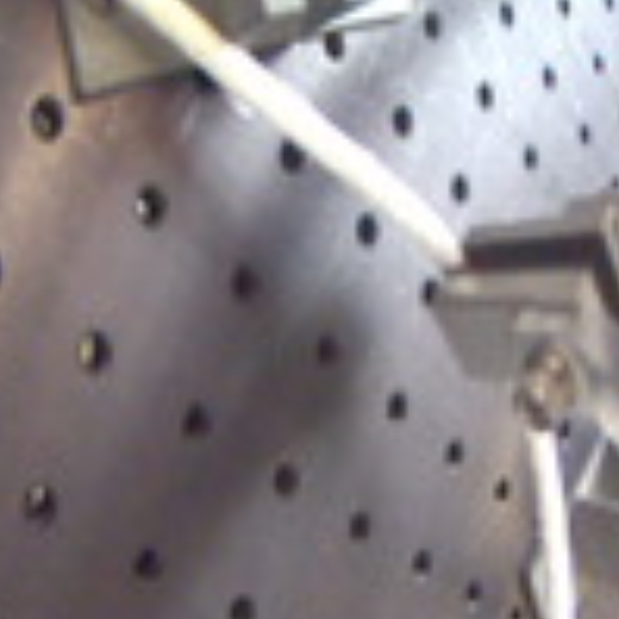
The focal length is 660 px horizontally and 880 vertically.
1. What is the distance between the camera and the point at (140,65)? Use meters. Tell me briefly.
0.120 m, roughly.
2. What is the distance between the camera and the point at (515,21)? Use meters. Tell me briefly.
0.189 m, roughly.
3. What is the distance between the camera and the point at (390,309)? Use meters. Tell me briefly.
0.162 m, roughly.
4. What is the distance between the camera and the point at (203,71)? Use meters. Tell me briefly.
0.130 m, roughly.
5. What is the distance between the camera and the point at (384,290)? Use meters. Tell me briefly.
0.161 m, roughly.
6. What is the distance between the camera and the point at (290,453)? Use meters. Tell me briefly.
0.146 m, roughly.
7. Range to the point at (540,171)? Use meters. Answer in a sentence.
I'd estimate 0.197 m.
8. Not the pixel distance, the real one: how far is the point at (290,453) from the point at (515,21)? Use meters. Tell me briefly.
Around 0.122 m.
